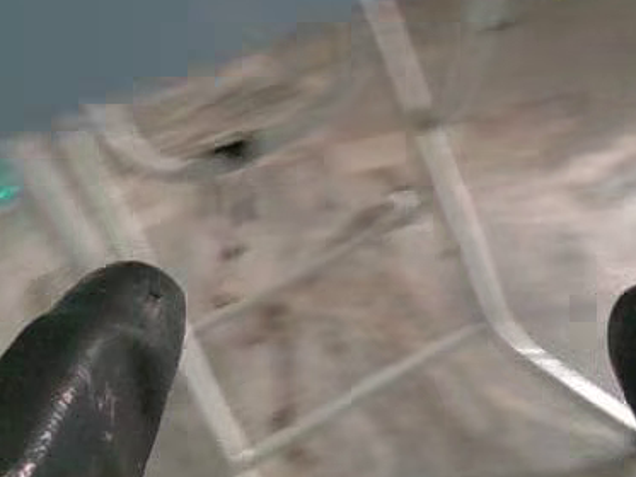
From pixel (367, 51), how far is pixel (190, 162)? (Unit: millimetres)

about 213mm

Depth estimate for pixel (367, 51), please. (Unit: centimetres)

about 70cm

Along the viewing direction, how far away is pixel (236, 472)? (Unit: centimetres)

about 86cm

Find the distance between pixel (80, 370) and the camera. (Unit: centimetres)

about 7cm

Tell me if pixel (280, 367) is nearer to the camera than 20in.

no

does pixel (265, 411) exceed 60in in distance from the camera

no

